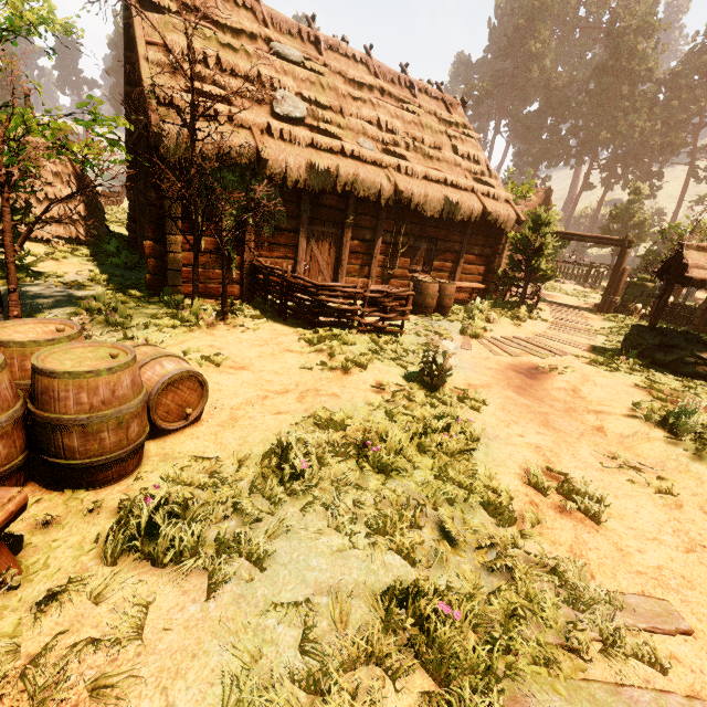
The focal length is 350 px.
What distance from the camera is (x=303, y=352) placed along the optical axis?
245 inches

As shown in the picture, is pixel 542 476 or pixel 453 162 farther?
pixel 453 162

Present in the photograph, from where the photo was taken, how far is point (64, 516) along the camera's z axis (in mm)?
2516

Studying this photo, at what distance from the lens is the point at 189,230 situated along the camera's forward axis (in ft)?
26.5

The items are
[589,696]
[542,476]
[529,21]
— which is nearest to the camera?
[589,696]

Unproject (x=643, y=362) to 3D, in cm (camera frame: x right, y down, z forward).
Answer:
(676, 22, 824)

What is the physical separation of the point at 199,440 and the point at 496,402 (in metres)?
4.36

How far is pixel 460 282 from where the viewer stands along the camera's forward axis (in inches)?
511

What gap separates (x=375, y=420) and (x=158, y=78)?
332 inches

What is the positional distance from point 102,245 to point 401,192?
9864 millimetres

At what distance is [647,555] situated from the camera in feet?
10.1

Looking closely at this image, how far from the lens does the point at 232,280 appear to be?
900 cm

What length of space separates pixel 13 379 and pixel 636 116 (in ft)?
210

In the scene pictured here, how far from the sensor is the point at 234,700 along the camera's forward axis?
161 cm

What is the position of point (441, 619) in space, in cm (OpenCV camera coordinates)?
(50, 151, 201)

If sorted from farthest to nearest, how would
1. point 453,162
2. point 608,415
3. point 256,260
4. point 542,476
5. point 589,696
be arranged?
point 453,162, point 256,260, point 608,415, point 542,476, point 589,696

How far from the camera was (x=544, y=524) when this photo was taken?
10.7 feet

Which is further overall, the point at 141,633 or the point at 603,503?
the point at 603,503

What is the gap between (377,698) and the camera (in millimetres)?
1654

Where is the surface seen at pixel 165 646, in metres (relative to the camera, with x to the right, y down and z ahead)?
(-0.95, 1.48, 1.79)

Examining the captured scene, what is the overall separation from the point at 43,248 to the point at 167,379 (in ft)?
33.4

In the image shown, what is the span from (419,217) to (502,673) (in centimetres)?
1144
